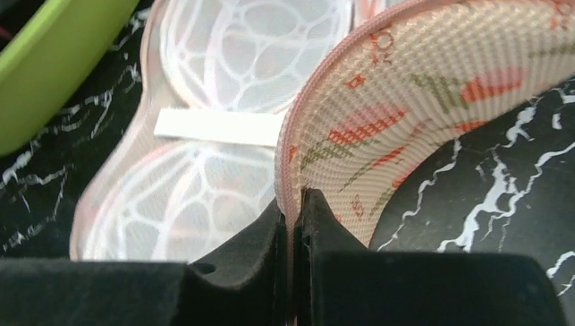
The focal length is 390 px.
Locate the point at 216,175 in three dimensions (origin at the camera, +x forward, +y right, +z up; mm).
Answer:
(274, -48, -9)

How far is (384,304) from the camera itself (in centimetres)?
3.1

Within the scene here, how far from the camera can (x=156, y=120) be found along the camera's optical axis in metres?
0.295

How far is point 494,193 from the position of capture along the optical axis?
0.241 metres

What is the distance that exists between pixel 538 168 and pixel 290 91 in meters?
0.175

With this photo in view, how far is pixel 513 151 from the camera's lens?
0.805ft

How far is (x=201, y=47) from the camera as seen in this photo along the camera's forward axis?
30.6 cm

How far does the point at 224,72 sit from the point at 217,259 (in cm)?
23.8

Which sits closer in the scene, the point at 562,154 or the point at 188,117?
the point at 562,154

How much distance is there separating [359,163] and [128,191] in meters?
0.189

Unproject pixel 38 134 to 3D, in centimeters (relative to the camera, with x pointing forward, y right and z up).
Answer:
(33.3, -20.5, 2.3)

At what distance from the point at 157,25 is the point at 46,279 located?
299 mm

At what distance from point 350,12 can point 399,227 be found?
0.156m

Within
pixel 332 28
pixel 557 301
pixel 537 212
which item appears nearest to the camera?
pixel 557 301

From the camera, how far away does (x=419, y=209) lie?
0.815ft

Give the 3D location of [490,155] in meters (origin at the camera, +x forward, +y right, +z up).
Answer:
(0.248, 0.135, 0.005)

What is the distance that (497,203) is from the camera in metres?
0.238

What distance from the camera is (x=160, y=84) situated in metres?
0.296

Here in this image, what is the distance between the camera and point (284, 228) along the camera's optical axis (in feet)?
0.330

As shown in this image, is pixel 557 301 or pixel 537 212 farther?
pixel 537 212

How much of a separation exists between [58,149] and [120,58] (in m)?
0.089

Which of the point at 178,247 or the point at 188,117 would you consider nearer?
the point at 178,247

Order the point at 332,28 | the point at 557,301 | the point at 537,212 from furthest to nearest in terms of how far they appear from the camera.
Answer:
1. the point at 332,28
2. the point at 537,212
3. the point at 557,301
